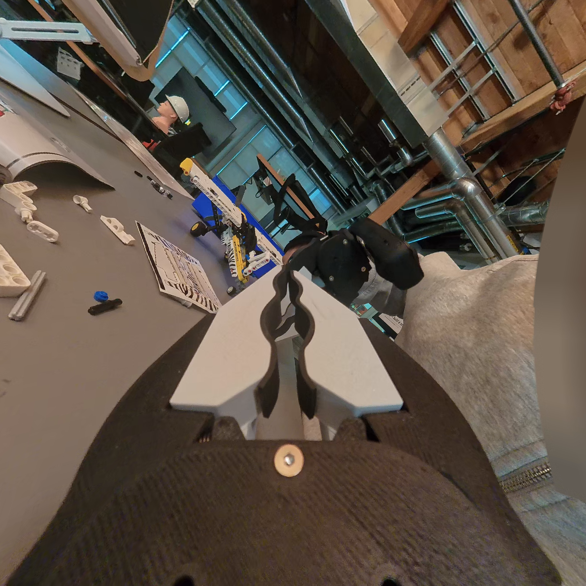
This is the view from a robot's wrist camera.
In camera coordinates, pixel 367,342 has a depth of 8.4 cm.
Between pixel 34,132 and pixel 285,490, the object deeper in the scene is pixel 34,132.
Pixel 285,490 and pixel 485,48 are 367.1 cm apart.
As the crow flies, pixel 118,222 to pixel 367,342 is 27.4 cm.
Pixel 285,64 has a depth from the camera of 413.1 cm.
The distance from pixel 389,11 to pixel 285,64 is 202.6 cm.
